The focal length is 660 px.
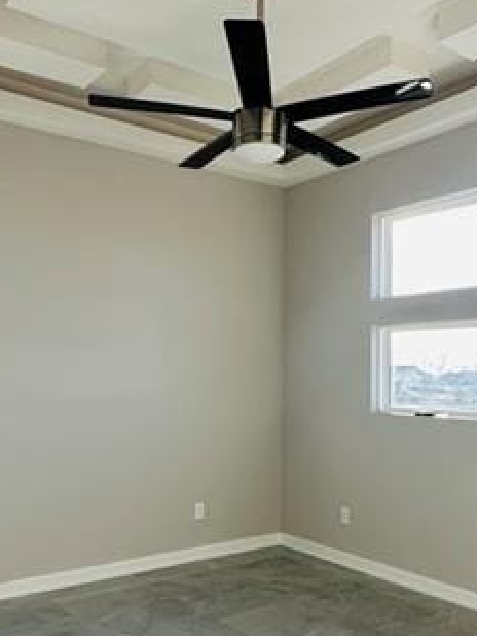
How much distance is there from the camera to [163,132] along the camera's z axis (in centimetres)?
453

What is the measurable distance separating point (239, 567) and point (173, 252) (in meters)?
2.35

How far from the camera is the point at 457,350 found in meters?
4.26

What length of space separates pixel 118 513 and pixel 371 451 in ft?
6.00

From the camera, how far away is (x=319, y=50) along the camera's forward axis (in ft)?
11.7

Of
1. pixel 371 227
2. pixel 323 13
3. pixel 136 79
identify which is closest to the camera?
pixel 323 13

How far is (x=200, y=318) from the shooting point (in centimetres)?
504

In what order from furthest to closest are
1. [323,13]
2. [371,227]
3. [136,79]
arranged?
1. [371,227]
2. [136,79]
3. [323,13]

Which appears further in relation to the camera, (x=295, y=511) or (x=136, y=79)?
(x=295, y=511)

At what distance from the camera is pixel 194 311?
197 inches

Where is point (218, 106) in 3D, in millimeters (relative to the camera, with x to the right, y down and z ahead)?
(-120, -1296, 4235)

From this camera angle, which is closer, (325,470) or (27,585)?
(27,585)

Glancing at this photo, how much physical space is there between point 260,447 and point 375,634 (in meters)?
2.02

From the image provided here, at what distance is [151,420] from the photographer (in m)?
4.75

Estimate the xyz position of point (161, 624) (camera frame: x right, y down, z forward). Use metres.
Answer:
(-0.43, 1.73, 3.59)

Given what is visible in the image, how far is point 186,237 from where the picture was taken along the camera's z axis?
500 cm

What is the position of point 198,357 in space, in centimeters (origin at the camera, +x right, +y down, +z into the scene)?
(-30, 32, 501)

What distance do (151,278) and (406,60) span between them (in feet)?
7.21

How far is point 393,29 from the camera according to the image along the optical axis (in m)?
3.46

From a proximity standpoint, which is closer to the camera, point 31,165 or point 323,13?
point 323,13

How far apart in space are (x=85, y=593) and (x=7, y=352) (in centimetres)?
160

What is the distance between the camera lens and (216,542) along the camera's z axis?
16.3 feet

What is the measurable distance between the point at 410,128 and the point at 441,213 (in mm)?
598
